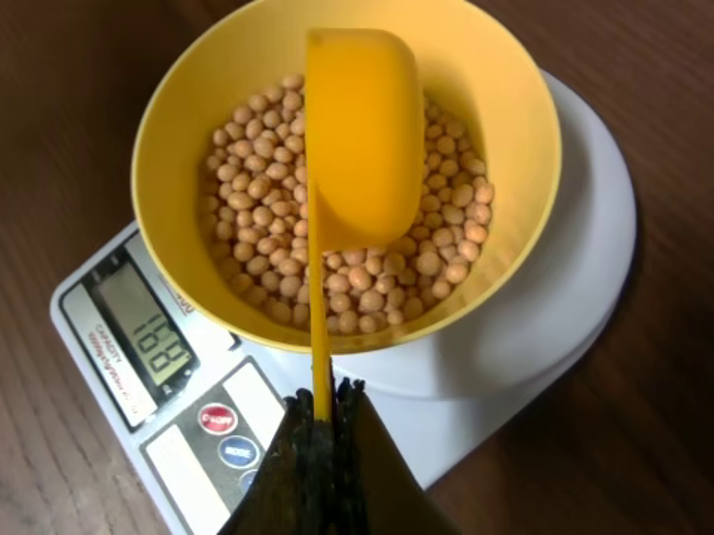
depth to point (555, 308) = 6.4 in
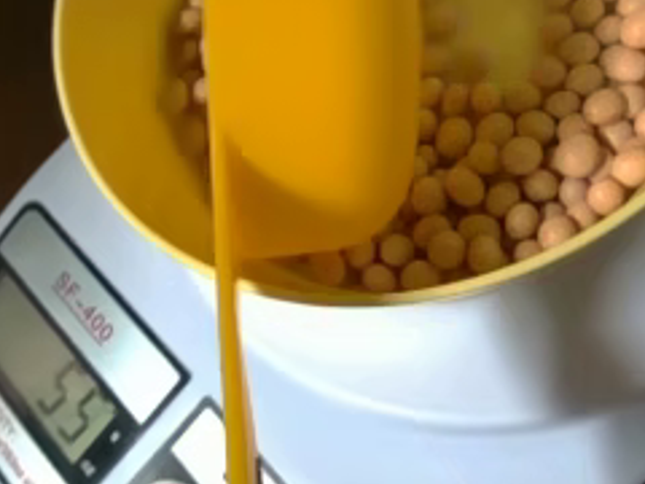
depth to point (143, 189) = 5.9 in
